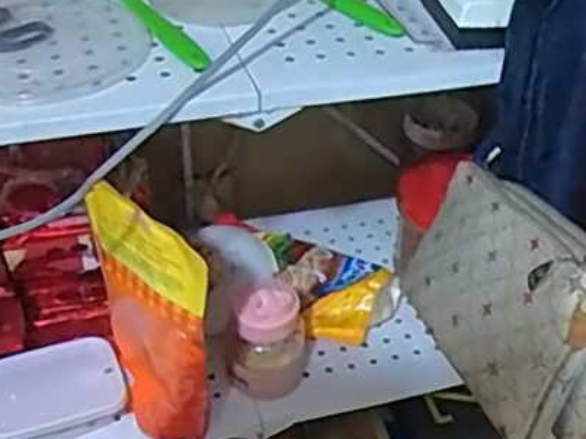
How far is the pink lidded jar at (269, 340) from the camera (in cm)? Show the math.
Edge pixels: (276, 280), (265, 400)
Actual size ≈ 11.9 cm
Size in the image = √((276 - 265)² + (400 - 280)²) = 121 px
Focal length ≈ 840 px
Depth = focal length · actual size / size in the image = 840 · 11.9 / 121 = 82.6 cm
